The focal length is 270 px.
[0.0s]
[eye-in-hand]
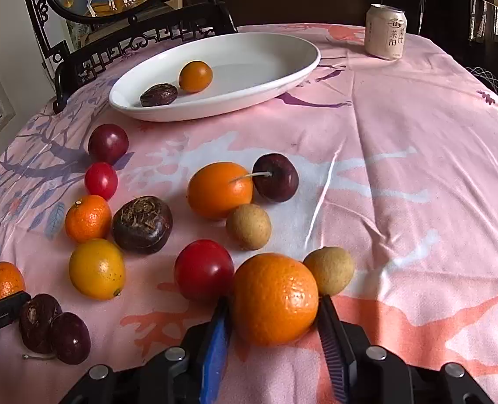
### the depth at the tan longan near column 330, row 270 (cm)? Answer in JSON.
{"estimate_cm": 11.2}

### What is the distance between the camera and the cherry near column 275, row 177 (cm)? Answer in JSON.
{"estimate_cm": 15.7}

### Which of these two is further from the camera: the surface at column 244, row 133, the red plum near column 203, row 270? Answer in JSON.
{"estimate": "surface at column 244, row 133"}

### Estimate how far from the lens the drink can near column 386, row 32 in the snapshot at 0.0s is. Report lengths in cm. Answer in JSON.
{"estimate_cm": 31.1}

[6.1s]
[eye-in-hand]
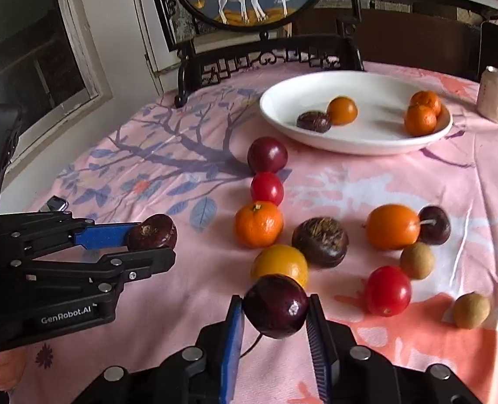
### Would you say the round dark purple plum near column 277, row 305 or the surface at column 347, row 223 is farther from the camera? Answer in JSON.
{"estimate": "surface at column 347, row 223"}

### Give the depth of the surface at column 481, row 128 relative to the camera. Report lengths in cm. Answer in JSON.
{"estimate_cm": 27.8}

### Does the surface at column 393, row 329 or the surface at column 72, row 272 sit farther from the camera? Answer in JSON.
{"estimate": "surface at column 393, row 329"}

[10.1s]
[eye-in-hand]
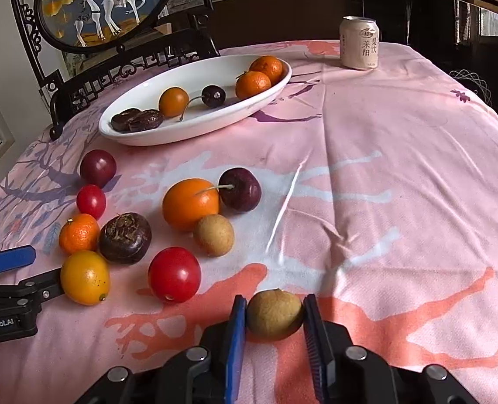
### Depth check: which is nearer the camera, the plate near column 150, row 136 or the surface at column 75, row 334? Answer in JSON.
{"estimate": "surface at column 75, row 334"}

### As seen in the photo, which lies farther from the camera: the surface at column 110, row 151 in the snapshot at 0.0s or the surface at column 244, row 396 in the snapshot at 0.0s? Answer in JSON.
{"estimate": "surface at column 110, row 151 in the snapshot at 0.0s"}

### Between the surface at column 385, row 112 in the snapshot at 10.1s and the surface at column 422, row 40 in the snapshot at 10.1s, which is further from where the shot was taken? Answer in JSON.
{"estimate": "surface at column 422, row 40 in the snapshot at 10.1s"}

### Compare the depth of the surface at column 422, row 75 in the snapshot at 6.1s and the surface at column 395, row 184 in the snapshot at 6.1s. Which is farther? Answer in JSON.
{"estimate": "surface at column 422, row 75 in the snapshot at 6.1s"}

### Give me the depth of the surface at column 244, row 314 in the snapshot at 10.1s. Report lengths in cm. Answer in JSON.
{"estimate_cm": 10.6}

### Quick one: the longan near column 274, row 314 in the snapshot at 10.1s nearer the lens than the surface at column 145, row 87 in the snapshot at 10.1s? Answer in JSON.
{"estimate": true}

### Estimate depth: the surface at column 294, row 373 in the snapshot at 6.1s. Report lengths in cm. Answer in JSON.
{"estimate_cm": 13.1}

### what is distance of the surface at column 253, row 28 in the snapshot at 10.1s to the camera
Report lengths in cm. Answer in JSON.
{"estimate_cm": 100.5}

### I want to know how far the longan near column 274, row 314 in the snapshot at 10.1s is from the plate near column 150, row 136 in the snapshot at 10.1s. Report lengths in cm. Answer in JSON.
{"estimate_cm": 20.5}

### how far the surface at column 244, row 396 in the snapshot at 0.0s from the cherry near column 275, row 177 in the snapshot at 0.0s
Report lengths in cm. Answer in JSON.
{"estimate_cm": 11.9}

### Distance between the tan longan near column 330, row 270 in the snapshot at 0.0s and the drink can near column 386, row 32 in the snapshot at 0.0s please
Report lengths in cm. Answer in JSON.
{"estimate_cm": 39.3}

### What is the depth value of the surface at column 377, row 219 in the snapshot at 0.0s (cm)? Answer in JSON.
{"estimate_cm": 15.1}

